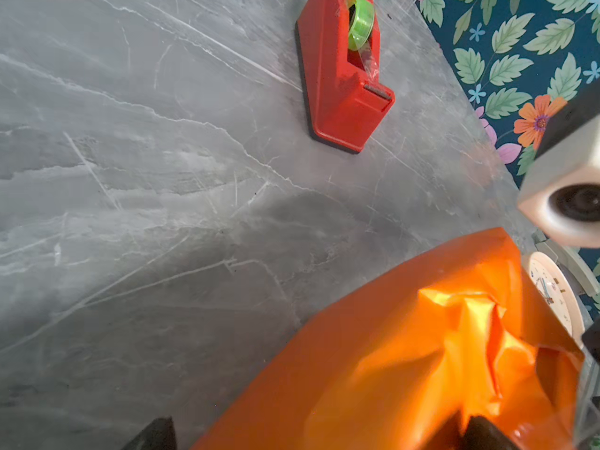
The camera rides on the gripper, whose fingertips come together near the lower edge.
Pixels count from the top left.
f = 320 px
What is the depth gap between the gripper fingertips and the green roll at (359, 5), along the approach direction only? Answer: about 29.5 centimetres
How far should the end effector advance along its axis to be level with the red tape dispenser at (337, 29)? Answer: about 28.1 centimetres
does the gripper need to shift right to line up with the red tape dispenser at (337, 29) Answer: yes
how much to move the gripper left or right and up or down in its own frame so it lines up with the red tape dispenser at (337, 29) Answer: 1.9 centimetres to the right, 13.2 centimetres up
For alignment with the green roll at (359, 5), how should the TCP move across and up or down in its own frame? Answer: 4.0 centimetres to the right, 15.1 centimetres up
